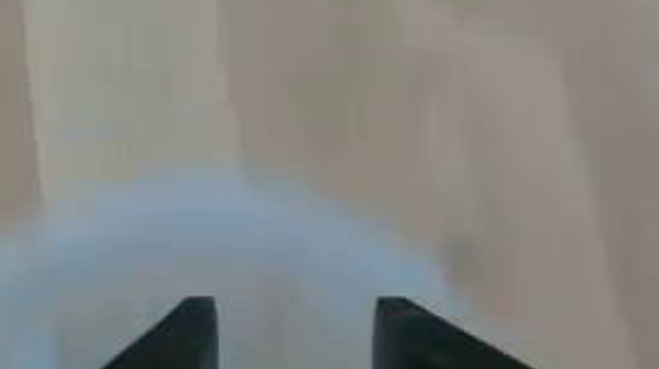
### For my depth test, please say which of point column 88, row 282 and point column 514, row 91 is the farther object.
point column 514, row 91

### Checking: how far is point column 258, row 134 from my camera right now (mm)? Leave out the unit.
191

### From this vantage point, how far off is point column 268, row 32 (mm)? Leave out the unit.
200

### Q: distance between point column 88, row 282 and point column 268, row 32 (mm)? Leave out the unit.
78

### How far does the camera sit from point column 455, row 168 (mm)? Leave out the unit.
209

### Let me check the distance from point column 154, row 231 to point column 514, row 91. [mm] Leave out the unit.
107

